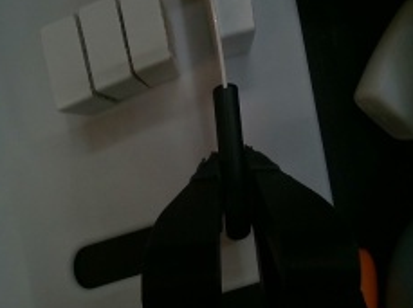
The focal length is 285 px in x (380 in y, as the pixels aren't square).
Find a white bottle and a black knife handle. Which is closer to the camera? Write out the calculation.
White bottle: pixel (410, 64), depth ≈ 16.9 cm
Black knife handle: pixel (224, 126), depth ≈ 12.4 cm
Comparison: 12.4 < 16.9
Closer: black knife handle
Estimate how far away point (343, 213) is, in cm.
18.9
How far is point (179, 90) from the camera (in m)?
0.19
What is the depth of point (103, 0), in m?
0.16
